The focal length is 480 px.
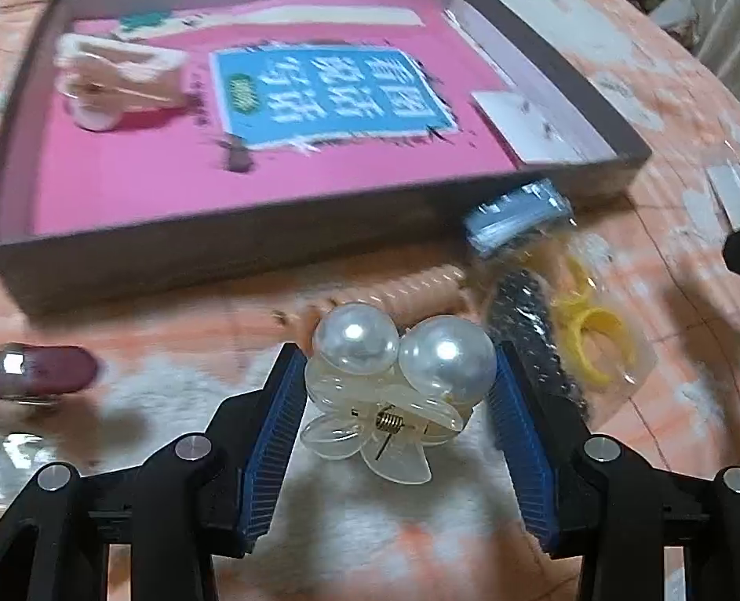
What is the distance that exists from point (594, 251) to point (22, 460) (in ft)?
0.865

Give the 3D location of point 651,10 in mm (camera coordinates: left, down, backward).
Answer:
(-883, -884, -1118)

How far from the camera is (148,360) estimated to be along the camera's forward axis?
151mm

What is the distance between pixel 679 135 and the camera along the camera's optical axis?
324mm

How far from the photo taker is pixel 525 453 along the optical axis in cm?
8.8

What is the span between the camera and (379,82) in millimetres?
252

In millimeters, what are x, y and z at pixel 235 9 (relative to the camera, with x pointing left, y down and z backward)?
(93, -192, -272)

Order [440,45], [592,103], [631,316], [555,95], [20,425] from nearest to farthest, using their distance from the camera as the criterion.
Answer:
[20,425] → [631,316] → [592,103] → [555,95] → [440,45]

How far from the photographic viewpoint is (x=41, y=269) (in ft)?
0.419

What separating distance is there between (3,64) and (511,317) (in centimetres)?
30.9

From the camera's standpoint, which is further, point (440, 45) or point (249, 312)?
point (440, 45)

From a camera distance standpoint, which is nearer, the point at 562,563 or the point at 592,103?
the point at 562,563

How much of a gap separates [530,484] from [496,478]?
0.284ft

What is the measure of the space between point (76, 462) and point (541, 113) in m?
0.287

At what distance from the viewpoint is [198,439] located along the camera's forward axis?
8.2 centimetres

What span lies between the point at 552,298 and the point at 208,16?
0.267 m

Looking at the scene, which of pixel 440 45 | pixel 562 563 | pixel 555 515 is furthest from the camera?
pixel 440 45

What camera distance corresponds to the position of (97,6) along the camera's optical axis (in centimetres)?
23.4

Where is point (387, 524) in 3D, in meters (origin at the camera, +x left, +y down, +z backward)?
(-0.005, 0.074, -0.147)

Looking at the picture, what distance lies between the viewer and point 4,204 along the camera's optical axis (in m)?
0.135

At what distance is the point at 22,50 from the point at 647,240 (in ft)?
1.297

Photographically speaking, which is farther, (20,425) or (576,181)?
(576,181)

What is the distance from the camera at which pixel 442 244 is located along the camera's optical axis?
206 mm
